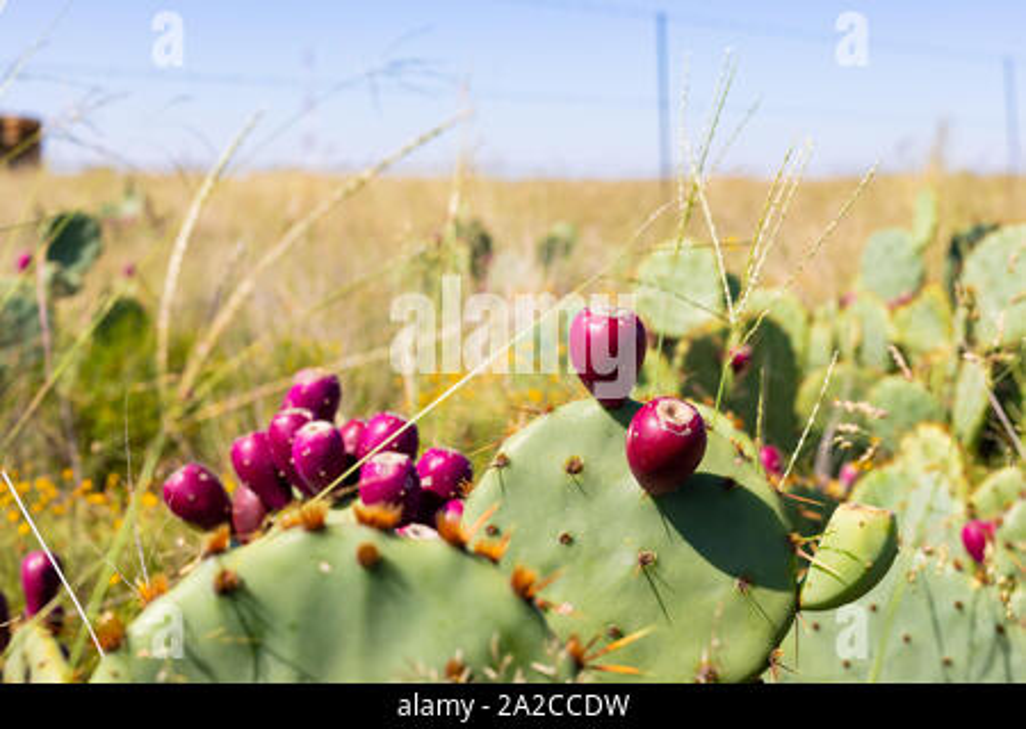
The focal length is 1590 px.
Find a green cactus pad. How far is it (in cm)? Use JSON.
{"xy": [336, 616], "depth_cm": 79.6}
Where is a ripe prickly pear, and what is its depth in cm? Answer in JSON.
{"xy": [607, 351], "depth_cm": 95.9}
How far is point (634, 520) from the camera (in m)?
0.954
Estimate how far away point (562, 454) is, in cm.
97.2
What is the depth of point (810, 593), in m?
0.961
